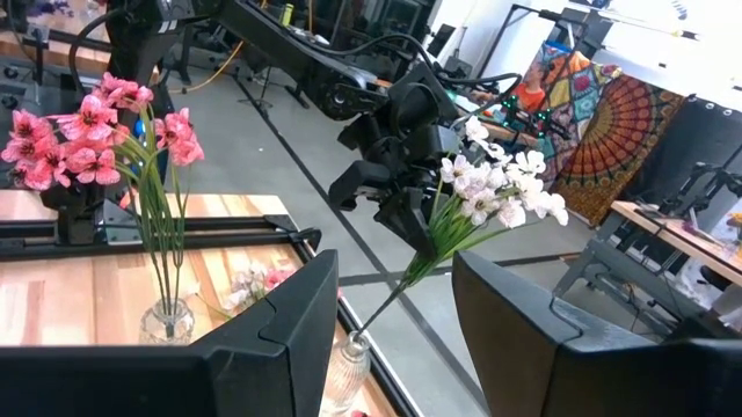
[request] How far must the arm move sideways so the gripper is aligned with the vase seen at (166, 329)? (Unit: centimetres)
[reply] Looks like 23.3 cm left.
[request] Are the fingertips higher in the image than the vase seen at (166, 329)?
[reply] Yes.
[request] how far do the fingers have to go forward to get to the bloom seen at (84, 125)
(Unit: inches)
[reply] The bloom seen at (84, 125): 8.3 in.
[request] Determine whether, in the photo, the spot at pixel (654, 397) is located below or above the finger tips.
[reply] The spot at pixel (654, 397) appears below the finger tips in the photo.
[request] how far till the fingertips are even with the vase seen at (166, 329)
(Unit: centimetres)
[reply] Something like 23.9 cm.
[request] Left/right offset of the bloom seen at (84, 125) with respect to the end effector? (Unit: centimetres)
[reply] It's 24.3 cm left.
